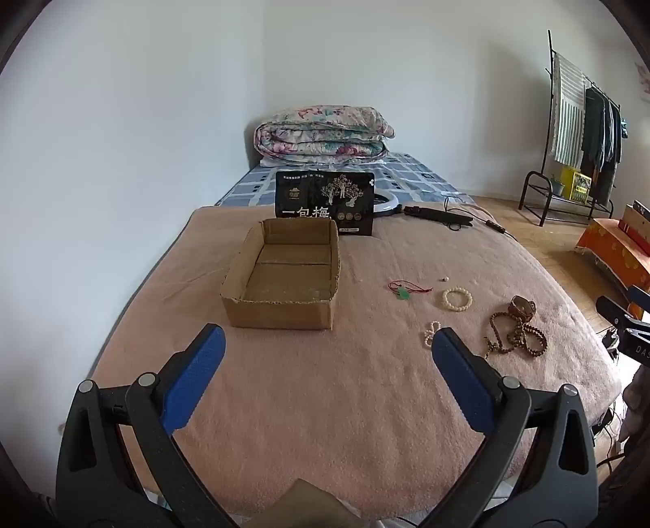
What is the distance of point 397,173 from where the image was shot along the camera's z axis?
1.143 meters

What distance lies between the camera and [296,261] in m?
0.502

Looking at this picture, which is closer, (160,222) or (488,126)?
(160,222)

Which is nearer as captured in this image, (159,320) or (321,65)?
(159,320)

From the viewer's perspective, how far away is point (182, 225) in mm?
639

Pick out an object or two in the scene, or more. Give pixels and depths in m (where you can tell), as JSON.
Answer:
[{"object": "long brown bead strand", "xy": [516, 335]}, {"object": "empty cardboard box", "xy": [284, 276], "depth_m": 0.460}, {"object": "small pearl bracelet", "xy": [431, 332]}, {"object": "folded quilt", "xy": [325, 132], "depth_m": 1.189}, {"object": "black snack bag", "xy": [325, 201], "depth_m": 0.579}, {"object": "cream bead bracelet", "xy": [457, 299]}]

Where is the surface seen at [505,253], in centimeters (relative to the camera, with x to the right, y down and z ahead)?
(45.9, -0.9, 52.4)

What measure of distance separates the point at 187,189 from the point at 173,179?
83 millimetres

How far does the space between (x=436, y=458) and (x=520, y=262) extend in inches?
20.20

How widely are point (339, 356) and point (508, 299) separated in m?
0.348

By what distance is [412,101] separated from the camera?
1466mm

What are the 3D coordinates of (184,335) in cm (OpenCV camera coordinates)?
(-22.5, 12.5, 34.0)

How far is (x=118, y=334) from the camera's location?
0.318 meters

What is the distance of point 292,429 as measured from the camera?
0.770 ft

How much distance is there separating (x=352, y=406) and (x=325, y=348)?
95mm

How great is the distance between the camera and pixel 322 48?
1.256 meters

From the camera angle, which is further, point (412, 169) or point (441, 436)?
point (412, 169)

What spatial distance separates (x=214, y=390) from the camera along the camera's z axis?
0.880 ft
